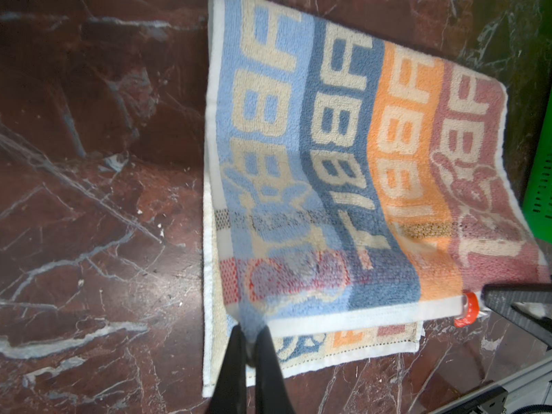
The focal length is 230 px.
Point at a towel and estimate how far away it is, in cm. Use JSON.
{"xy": [368, 219], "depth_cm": 16.5}
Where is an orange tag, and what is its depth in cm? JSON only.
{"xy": [470, 316], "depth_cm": 18.5}
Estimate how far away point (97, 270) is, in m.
0.158
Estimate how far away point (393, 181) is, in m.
0.197
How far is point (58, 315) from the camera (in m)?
0.155
